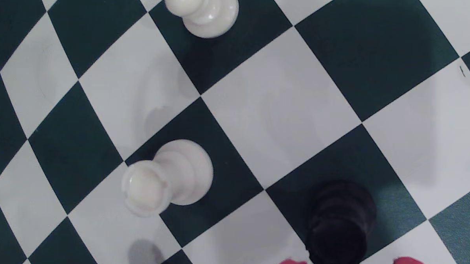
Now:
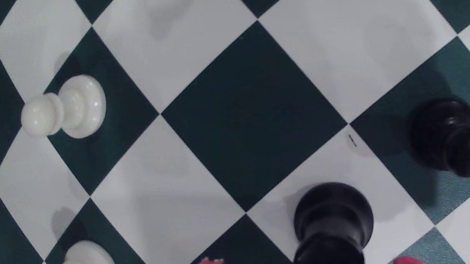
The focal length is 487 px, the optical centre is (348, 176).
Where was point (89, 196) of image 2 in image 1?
[199, 95]
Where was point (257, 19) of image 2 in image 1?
out of view
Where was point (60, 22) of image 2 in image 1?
out of view
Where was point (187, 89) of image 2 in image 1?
[322, 8]
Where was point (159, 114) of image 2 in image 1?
[293, 26]
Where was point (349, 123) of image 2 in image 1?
[460, 57]
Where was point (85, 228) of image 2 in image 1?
[186, 128]
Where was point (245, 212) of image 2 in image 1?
[360, 123]
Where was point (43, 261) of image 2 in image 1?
[123, 162]
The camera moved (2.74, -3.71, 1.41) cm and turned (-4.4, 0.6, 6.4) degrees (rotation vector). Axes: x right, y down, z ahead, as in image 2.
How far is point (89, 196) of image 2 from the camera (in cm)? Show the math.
In image 1: (199, 95)
Lens distortion: too large to triangulate
Estimated depth: about 12.8 cm
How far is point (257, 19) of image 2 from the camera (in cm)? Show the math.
In image 1: out of view, so can't triangulate
Estimated depth: about 11.6 cm
